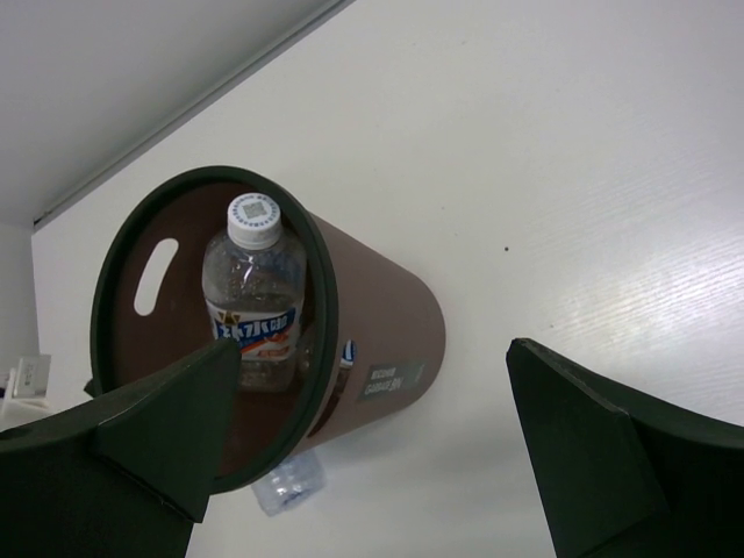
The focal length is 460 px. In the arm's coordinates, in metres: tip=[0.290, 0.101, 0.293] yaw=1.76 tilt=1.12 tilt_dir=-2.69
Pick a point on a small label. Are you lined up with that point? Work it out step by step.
Small label: pixel (264, 336)
Where the gripper would land if lowered straight down: (532, 365)
Error right in the image ≈ -0.139 m
Error up in the image ≈ 0.018 m
Image right, in the arm's axes = (cos(yaw), sin(yaw)) = (cos(1.76), sin(1.76)) = (-0.188, 0.982)
Image up, in the arm's axes = (-sin(yaw), cos(yaw)) = (-0.982, -0.188)
Move = error right * image right + error up * image up = -0.139 * (-0.188, 0.982) + 0.018 * (-0.982, -0.188) = (0.008, -0.140) m
Goal = tip + move = (0.290, 0.101) + (0.008, -0.140) = (0.298, -0.039) m
Length of the move = sqrt(0.008^2 + (-0.140)^2) = 0.140 m
Lined up (within 0.02 m)? 0.140 >= 0.02, so no
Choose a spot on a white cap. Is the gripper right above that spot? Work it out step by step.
White cap: pixel (254, 214)
Where the gripper would land if lowered straight down: (532, 365)
Error right in the image ≈ -0.105 m
Error up in the image ≈ 0.082 m
Image right, in the arm's axes = (cos(yaw), sin(yaw)) = (cos(1.76), sin(1.76)) = (-0.188, 0.982)
Image up, in the arm's axes = (-sin(yaw), cos(yaw)) = (-0.982, -0.188)
Move = error right * image right + error up * image up = -0.105 * (-0.188, 0.982) + 0.082 * (-0.982, -0.188) = (-0.061, -0.119) m
Goal = tip + move = (0.290, 0.101) + (-0.061, -0.119) = (0.229, -0.018) m
Length of the move = sqrt((-0.061)^2 + (-0.119)^2) = 0.134 m
Lined up (within 0.02 m)? 0.134 >= 0.02, so no
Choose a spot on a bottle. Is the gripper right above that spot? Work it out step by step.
Bottle: pixel (254, 260)
Where the gripper would land if lowered straight down: (532, 365)
Error right in the image ≈ -0.117 m
Error up in the image ≈ 0.060 m
Image right, in the arm's axes = (cos(yaw), sin(yaw)) = (cos(1.76), sin(1.76)) = (-0.188, 0.982)
Image up, in the arm's axes = (-sin(yaw), cos(yaw)) = (-0.982, -0.188)
Move = error right * image right + error up * image up = -0.117 * (-0.188, 0.982) + 0.060 * (-0.982, -0.188) = (-0.037, -0.126) m
Goal = tip + move = (0.290, 0.101) + (-0.037, -0.126) = (0.253, -0.025) m
Length of the move = sqrt((-0.037)^2 + (-0.126)^2) = 0.131 m
Lined up (within 0.02 m)? 0.131 >= 0.02, so no
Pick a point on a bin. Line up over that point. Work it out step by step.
Bin: pixel (363, 299)
Where the gripper would land if lowered straight down: (532, 365)
Error right in the image ≈ -0.065 m
Error up in the image ≈ 0.038 m
Image right, in the arm's axes = (cos(yaw), sin(yaw)) = (cos(1.76), sin(1.76)) = (-0.188, 0.982)
Image up, in the arm's axes = (-sin(yaw), cos(yaw)) = (-0.982, -0.188)
Move = error right * image right + error up * image up = -0.065 * (-0.188, 0.982) + 0.038 * (-0.982, -0.188) = (-0.025, -0.071) m
Goal = tip + move = (0.290, 0.101) + (-0.025, -0.071) = (0.265, 0.030) m
Length of the move = sqrt((-0.025)^2 + (-0.071)^2) = 0.075 m
Lined up before the move (within 0.02 m)? 0.075 >= 0.02, so no
